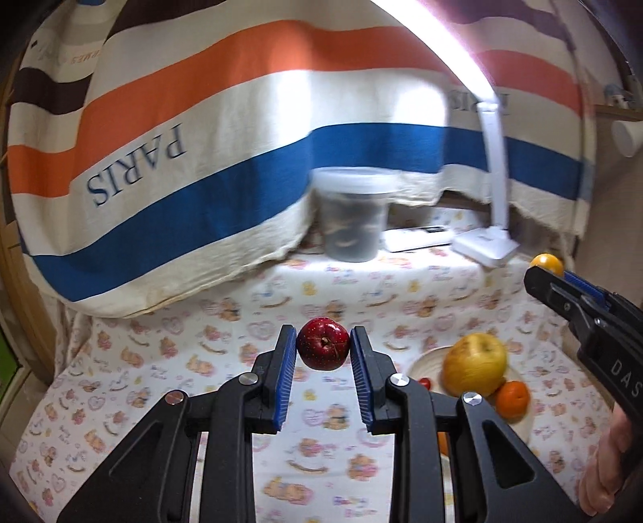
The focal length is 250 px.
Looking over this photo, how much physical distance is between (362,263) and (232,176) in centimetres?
17.9

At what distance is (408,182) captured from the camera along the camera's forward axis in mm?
297

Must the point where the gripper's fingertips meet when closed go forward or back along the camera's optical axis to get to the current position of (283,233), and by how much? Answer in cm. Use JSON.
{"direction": "forward", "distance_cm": 13.1}

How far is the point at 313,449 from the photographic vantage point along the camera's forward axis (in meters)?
0.21

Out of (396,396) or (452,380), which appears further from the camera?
(452,380)

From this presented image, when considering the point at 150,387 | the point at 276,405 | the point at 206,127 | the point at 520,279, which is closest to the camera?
the point at 276,405

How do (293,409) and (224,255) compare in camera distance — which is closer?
(224,255)

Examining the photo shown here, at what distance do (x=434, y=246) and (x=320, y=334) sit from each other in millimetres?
298

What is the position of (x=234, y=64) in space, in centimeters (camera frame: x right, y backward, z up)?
(-8.1, -16.4, 19.3)

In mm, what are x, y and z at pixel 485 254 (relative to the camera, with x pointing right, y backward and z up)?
(228, -285, 19)

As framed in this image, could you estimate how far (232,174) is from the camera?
0.698 feet

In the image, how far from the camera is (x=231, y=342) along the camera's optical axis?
317mm

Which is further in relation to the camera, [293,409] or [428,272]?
[428,272]

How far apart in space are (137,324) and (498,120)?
572 millimetres

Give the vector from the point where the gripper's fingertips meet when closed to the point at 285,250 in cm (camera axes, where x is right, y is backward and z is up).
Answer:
(-3.8, -14.1, 5.5)

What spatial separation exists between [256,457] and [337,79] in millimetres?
454

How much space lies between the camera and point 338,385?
11.74 inches

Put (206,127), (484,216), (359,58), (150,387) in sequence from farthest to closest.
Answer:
(484,216), (150,387), (359,58), (206,127)

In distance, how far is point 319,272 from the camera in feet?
0.94

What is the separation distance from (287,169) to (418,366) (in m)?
0.29

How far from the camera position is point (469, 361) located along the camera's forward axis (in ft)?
0.77

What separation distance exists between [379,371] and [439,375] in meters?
0.27

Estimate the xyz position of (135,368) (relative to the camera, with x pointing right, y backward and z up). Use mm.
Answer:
(-293, -287, -158)

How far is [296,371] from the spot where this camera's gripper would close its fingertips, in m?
0.22

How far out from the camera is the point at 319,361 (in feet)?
0.38

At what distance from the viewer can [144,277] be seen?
0.737ft

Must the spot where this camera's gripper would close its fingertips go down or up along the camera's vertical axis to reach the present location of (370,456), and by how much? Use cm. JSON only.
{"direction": "down", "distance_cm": 16.4}
